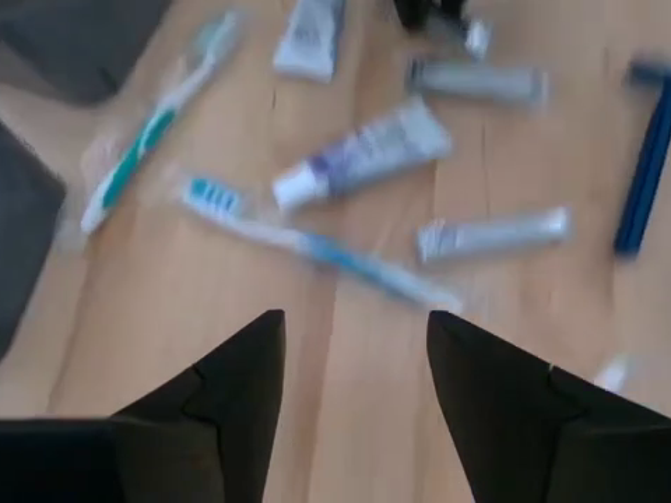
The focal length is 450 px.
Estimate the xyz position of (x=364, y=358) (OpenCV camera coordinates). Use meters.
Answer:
(0.014, 0.053, 0.224)

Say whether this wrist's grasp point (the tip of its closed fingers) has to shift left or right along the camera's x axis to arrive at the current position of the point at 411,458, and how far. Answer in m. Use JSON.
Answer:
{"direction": "right", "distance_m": 0.029}

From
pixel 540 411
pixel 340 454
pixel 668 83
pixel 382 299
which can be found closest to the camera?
pixel 540 411

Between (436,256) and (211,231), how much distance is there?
12.1 centimetres

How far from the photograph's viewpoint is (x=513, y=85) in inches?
10.21

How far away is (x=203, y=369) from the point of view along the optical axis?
7.4 cm

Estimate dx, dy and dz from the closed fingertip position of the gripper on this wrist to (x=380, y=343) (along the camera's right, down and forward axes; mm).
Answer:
(16, 25, 116)

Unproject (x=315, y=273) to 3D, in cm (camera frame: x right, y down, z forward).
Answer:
(-1.1, 1.1, 23.8)

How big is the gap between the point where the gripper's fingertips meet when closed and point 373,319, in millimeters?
121

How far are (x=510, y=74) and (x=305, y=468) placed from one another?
9.47 inches

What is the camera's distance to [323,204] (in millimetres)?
248

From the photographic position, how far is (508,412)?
2.76 inches

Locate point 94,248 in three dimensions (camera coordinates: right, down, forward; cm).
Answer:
(-13.5, -0.2, 24.6)

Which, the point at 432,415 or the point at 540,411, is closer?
the point at 540,411

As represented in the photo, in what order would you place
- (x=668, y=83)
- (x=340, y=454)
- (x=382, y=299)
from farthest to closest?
1. (x=668, y=83)
2. (x=382, y=299)
3. (x=340, y=454)

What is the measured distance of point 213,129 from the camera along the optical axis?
266mm

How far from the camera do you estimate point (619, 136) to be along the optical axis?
0.836 ft

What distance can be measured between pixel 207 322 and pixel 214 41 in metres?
0.172

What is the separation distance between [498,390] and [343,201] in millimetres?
184

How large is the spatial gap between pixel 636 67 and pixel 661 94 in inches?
0.87

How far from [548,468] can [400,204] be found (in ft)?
0.639

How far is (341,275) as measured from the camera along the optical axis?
0.236 m

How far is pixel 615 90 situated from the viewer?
26.4 centimetres

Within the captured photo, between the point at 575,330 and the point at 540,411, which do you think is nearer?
the point at 540,411

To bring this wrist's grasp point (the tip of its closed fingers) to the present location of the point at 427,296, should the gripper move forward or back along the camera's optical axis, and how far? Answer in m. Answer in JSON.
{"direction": "forward", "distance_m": 0.117}

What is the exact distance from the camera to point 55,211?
9.75 inches

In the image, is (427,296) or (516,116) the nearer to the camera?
(427,296)
